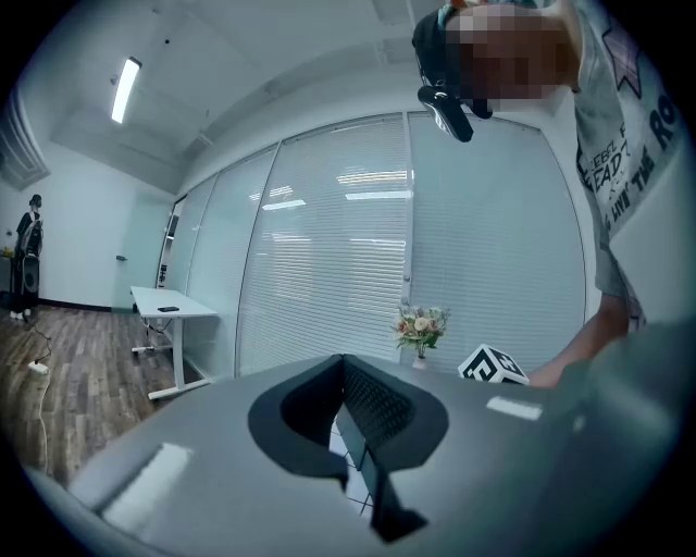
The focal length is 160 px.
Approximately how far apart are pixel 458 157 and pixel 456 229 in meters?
0.49

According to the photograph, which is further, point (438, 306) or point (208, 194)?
point (208, 194)

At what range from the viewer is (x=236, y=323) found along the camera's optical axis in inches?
43.42

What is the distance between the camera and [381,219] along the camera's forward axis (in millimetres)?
836

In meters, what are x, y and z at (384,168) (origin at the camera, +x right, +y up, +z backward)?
(0.246, 0.649, -0.875)

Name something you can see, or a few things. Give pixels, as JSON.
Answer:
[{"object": "white desk", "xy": [162, 316]}]

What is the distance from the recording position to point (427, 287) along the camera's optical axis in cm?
71.5

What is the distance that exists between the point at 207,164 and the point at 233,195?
5.439ft

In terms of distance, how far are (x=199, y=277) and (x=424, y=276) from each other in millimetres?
2028

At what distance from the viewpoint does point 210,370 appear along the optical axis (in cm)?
118.6

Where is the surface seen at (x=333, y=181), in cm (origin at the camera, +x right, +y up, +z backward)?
(-6.7, 61.6, -98.8)

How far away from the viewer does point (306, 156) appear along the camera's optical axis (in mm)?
1128

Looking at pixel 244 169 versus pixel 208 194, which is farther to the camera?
pixel 208 194

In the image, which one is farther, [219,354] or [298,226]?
[219,354]

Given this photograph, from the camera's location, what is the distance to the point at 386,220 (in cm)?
82.4

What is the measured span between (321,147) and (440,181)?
921mm

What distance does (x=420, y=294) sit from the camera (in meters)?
0.72

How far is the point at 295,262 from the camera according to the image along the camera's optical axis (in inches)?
38.76
